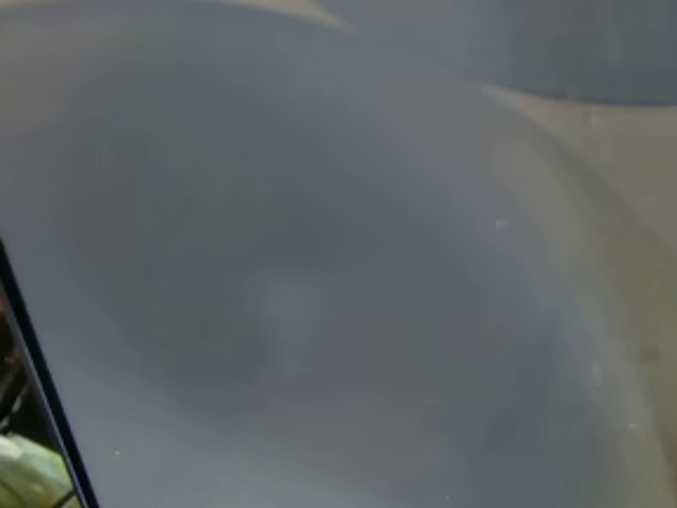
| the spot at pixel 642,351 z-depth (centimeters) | 6.7 |
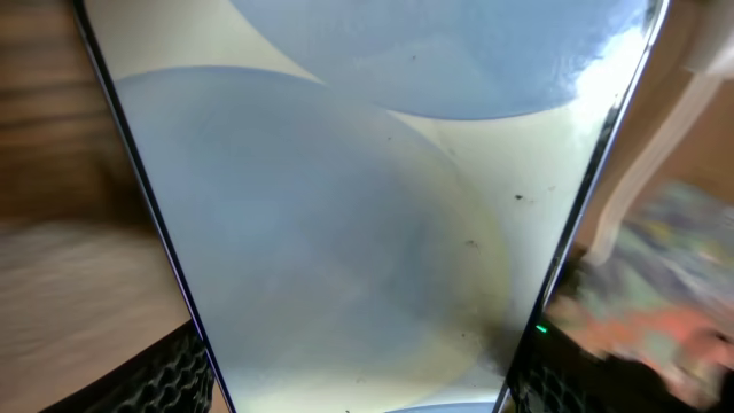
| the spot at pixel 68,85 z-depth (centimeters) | 7.4 |
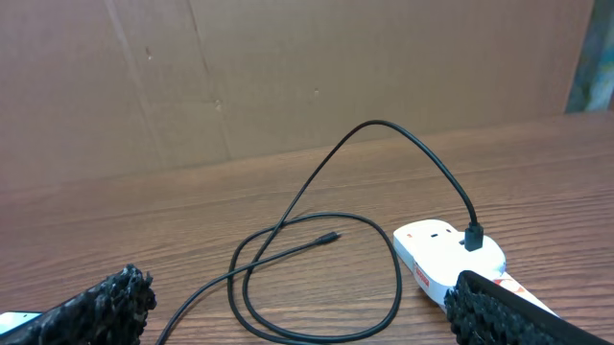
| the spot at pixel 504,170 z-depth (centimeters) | 45.4 |
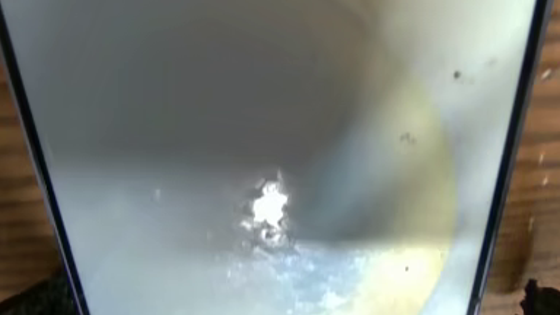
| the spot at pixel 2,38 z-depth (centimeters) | 7.2 |
